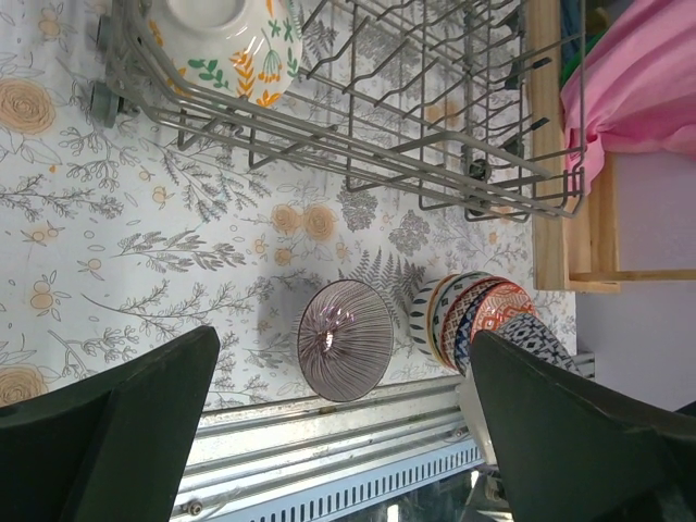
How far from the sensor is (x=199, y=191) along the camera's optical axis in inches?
14.68

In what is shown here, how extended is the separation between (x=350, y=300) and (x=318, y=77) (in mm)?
221

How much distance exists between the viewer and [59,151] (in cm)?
30.9

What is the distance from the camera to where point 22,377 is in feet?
0.950

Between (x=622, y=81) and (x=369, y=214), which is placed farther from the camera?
(x=622, y=81)

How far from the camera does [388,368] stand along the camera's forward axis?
50.2 centimetres

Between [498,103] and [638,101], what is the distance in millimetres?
270

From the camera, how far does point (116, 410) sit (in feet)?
0.245

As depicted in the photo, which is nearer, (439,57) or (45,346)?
(45,346)

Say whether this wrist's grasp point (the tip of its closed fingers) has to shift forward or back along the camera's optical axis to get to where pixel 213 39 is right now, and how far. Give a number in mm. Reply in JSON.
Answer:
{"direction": "forward", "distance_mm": 123}

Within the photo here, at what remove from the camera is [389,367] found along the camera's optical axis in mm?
503

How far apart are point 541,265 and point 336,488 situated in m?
0.494

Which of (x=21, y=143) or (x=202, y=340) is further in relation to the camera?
(x=21, y=143)

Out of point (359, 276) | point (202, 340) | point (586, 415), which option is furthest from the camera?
point (359, 276)

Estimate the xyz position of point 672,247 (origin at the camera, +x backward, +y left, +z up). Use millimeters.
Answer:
(-767, -593, 37)

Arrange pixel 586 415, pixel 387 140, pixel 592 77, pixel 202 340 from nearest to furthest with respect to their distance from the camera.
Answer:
pixel 586 415
pixel 202 340
pixel 387 140
pixel 592 77

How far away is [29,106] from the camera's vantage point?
29.9 centimetres

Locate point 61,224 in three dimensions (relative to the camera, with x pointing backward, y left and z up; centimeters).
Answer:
(-30.8, 21.3, 3.2)

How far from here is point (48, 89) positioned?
1.005 feet

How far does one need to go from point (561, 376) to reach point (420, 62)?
0.563 metres

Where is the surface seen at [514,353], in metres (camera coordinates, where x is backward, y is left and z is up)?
(-0.106, -0.042, -0.022)

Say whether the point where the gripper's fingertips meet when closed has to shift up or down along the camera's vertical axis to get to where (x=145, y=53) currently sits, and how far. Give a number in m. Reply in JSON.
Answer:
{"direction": "up", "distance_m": 0.131}

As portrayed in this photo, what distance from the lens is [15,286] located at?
0.950ft

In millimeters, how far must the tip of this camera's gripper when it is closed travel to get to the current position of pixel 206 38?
225

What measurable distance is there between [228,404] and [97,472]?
33.5 centimetres

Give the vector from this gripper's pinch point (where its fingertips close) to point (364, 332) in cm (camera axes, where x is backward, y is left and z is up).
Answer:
(-28.9, -1.9, -4.8)

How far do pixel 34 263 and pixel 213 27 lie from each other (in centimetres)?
20.6
